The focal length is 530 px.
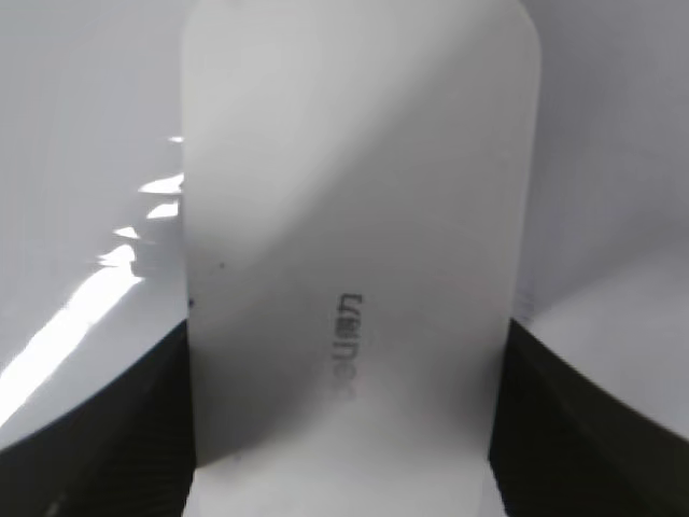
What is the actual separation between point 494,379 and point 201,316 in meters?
0.059

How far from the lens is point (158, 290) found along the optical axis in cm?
13.9

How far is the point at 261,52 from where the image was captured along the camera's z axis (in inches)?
3.74

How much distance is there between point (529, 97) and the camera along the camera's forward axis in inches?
3.81

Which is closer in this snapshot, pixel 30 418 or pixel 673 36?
pixel 673 36

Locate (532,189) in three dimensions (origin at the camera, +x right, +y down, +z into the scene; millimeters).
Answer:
(47, -13, 135)

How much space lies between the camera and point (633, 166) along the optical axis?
135mm

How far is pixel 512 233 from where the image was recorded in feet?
0.331

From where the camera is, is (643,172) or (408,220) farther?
(643,172)

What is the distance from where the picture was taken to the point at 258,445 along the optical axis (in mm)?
111

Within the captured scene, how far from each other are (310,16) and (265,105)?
0.057 feet

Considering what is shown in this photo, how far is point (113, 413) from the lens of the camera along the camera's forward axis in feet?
0.261

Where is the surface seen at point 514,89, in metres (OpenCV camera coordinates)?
(0.030, -0.027, 0.096)

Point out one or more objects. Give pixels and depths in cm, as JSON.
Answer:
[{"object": "eraser", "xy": [355, 215], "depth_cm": 10.0}]

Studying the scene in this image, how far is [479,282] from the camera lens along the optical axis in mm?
103

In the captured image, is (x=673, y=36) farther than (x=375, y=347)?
Yes

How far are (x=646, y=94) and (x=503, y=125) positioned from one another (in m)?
0.057

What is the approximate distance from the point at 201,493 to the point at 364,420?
0.125 ft
